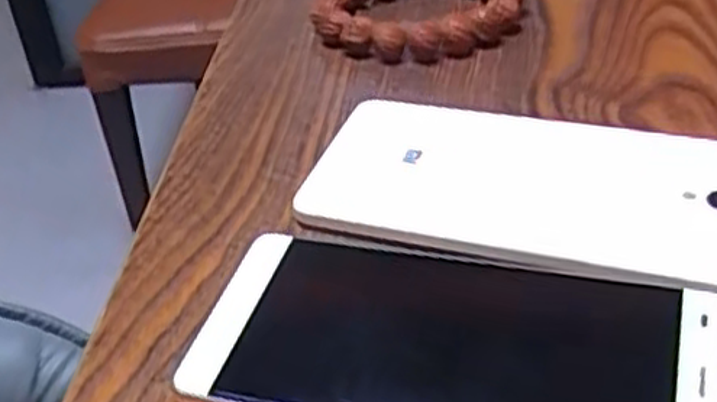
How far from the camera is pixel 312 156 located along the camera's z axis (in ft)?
1.172

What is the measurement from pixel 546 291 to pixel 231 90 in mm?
177

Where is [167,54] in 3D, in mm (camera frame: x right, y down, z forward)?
(-242, -186, 1201)

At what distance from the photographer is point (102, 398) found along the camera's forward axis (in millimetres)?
272

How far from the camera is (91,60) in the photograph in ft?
3.978

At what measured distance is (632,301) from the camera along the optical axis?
0.281 metres

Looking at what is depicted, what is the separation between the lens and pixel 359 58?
1.382 ft

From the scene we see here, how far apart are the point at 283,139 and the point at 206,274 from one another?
82mm

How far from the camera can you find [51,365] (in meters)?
0.572

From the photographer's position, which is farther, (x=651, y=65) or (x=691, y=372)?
(x=651, y=65)

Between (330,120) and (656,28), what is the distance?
0.157m

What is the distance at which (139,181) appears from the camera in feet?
4.112

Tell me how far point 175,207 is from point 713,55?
0.232m

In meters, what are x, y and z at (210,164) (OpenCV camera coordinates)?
(-0.056, -0.014, 0.361)

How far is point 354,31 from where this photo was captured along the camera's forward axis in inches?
16.48

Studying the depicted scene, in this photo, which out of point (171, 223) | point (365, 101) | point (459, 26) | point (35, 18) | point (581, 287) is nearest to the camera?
point (581, 287)

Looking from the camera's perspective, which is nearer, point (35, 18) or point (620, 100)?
point (620, 100)

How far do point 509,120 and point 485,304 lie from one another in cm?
9.0

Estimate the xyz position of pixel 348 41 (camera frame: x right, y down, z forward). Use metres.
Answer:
(-0.005, -0.070, 0.420)

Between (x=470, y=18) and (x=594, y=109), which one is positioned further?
(x=470, y=18)

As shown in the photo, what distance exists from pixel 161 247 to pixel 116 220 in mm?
1813

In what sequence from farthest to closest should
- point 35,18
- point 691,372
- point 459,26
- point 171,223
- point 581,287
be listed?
1. point 35,18
2. point 459,26
3. point 171,223
4. point 581,287
5. point 691,372

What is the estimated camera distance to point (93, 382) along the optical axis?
27.7cm
